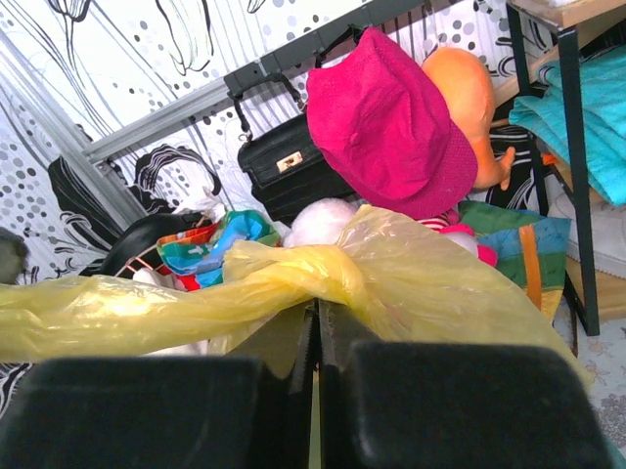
Judging by eye, the point at (x=51, y=124) is 0.70 m from the camera.
Going straight from the point at (x=258, y=235) to the point at (x=51, y=124) covers 0.44 m.
From where the picture was taken, the point at (x=484, y=137) is about 0.49 m away.
The point at (x=458, y=36) appears at a camera distance of 0.50 m.
The point at (x=301, y=173) lies at roughly 0.58 m from the camera.
When the point at (x=258, y=235) and the point at (x=327, y=302) are compared by distance to the camera, the closer is the point at (x=327, y=302).
The point at (x=132, y=418) sits 0.03 m from the camera.
